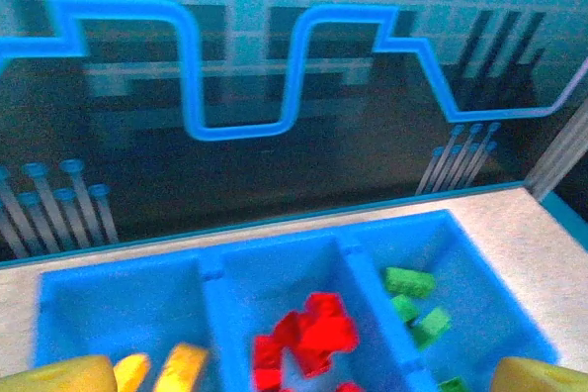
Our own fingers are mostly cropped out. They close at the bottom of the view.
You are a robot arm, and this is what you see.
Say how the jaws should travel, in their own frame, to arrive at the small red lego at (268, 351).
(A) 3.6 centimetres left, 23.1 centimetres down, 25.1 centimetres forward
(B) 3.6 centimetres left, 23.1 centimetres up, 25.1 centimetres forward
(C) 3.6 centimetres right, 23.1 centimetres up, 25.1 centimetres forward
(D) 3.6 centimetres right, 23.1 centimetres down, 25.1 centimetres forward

(A)

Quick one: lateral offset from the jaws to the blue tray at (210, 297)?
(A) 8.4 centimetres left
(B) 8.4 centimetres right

(A)

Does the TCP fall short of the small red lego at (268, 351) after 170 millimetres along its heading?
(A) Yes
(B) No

(A)

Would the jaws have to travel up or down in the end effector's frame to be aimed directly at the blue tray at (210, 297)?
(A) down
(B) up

(A)

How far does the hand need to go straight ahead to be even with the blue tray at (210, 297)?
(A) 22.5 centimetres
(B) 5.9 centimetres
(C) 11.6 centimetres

(A)

